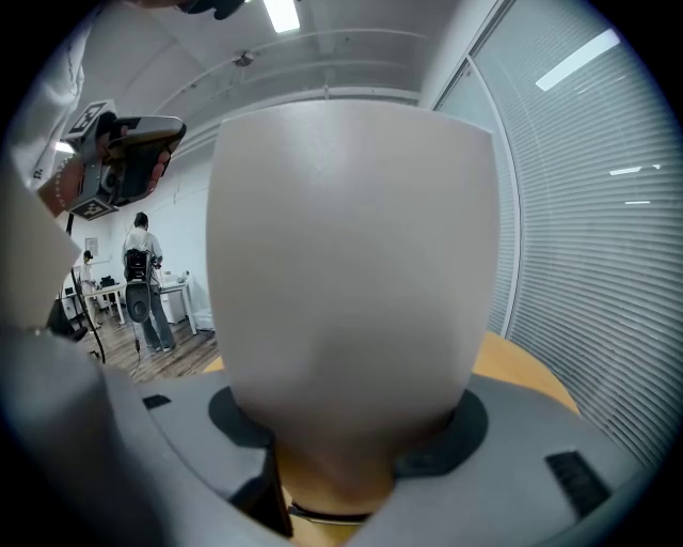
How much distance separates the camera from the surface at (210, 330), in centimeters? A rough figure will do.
187 centimeters.
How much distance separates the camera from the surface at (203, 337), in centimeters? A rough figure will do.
175 centimeters.
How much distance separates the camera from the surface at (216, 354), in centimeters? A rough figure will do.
143 centimeters.
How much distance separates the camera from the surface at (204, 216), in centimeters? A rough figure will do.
195 centimeters.
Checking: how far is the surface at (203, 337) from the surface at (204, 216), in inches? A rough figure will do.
70 inches.
